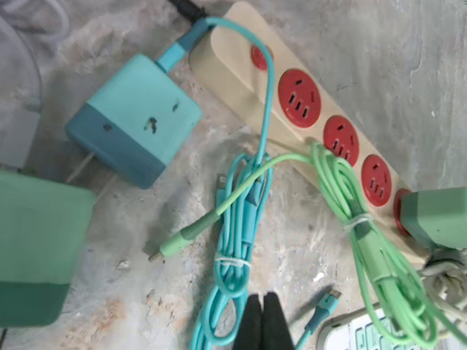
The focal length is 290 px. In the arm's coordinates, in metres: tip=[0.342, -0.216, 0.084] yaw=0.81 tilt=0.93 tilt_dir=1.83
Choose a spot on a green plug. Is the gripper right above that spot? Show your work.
Green plug: at (164, 248)
Going straight down, the gripper lands at: (182, 275)
Offset right in the image ≈ -0.012 m
Offset up in the image ≈ 0.013 m
Image right, in the arm's axes = (cos(yaw), sin(yaw)) = (cos(0.81), sin(0.81)) = (0.689, 0.724)
Image up, in the arm's axes = (-sin(yaw), cos(yaw)) = (-0.724, 0.689)
Move = offset right * image right + offset up * image up = -0.012 * (0.689, 0.724) + 0.013 * (-0.724, 0.689) = (-0.018, 0.000) m
Target = tip + move = (0.342, -0.216) + (-0.018, 0.000) = (0.324, -0.216) m
Distance to move = sqrt((-0.018)^2 + 0.000^2) = 0.018 m
Lined up (within 0.02 m)? 0.018 < 0.02, so yes
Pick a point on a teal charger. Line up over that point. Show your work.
Teal charger: at (133, 113)
Going straight down, the gripper lands at: (182, 275)
Offset right in the image ≈ -0.039 m
Offset up in the image ≈ 0.068 m
Image right, in the arm's axes = (cos(yaw), sin(yaw)) = (cos(0.81), sin(0.81)) = (0.689, 0.724)
Image up, in the arm's axes = (-sin(yaw), cos(yaw)) = (-0.724, 0.689)
Move = offset right * image right + offset up * image up = -0.039 * (0.689, 0.724) + 0.068 * (-0.724, 0.689) = (-0.076, 0.019) m
Target = tip + move = (0.342, -0.216) + (-0.076, 0.019) = (0.266, -0.197) m
Distance to move = sqrt((-0.076)^2 + 0.019^2) = 0.078 m
Lined up to begin with (within 0.02 m)? 0.078 >= 0.02, so no
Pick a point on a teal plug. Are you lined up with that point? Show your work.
Teal plug: at (328, 299)
Going straight down, the gripper lands at: (182, 275)
Offset right in the image ≈ 0.107 m
Offset up in the image ≈ -0.022 m
Image right, in the arm's axes = (cos(yaw), sin(yaw)) = (cos(0.81), sin(0.81)) = (0.689, 0.724)
Image up, in the arm's axes = (-sin(yaw), cos(yaw)) = (-0.724, 0.689)
Move = offset right * image right + offset up * image up = 0.107 * (0.689, 0.724) + (-0.022) * (-0.724, 0.689) = (0.090, 0.062) m
Target = tip + move = (0.342, -0.216) + (0.090, 0.062) = (0.432, -0.154) m
Distance to move = sqrt(0.090^2 + 0.062^2) = 0.109 m
Lined up (within 0.02 m)? 0.109 >= 0.02, so no
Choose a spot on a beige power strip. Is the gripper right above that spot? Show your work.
Beige power strip: at (234, 65)
Going straight down, the gripper lands at: (182, 275)
Offset right in the image ≈ 0.012 m
Offset up in the image ≈ 0.108 m
Image right, in the arm's axes = (cos(yaw), sin(yaw)) = (cos(0.81), sin(0.81)) = (0.689, 0.724)
Image up, in the arm's axes = (-sin(yaw), cos(yaw)) = (-0.724, 0.689)
Move = offset right * image right + offset up * image up = 0.012 * (0.689, 0.724) + 0.108 * (-0.724, 0.689) = (-0.070, 0.083) m
Target = tip + move = (0.342, -0.216) + (-0.070, 0.083) = (0.272, -0.133) m
Distance to move = sqrt((-0.070)^2 + 0.083^2) = 0.109 m
Lined up (within 0.02 m)? 0.109 >= 0.02, so no
